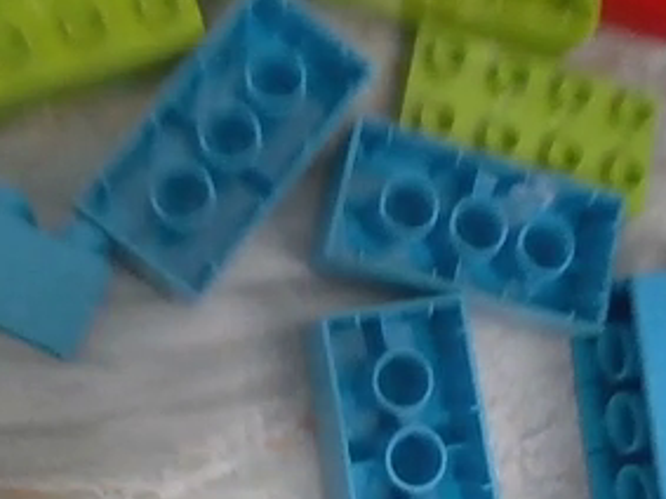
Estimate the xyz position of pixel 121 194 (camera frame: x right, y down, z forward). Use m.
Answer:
(-0.043, -0.011, 0.186)

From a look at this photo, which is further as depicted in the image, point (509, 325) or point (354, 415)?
point (509, 325)

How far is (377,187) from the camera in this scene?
203 millimetres

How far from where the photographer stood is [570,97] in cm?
22.0

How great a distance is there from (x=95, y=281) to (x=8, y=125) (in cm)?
5.3

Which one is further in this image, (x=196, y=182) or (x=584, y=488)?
(x=584, y=488)

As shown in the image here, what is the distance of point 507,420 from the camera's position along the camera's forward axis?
21.7 cm

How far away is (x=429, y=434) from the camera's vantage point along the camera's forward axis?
0.624 ft

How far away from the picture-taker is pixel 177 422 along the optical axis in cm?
20.0

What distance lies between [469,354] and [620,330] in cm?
3.8

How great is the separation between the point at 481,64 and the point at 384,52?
23mm

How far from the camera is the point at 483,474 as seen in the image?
0.191 metres

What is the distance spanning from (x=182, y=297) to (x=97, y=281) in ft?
0.075

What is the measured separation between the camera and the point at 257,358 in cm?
20.6

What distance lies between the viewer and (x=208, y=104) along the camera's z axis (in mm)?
193

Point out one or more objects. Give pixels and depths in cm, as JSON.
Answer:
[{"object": "upside-down blue brick", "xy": [415, 460], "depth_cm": 19.5}]

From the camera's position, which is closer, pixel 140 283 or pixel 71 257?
pixel 71 257

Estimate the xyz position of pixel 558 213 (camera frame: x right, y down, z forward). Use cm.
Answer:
(5.1, -0.8, 21.0)
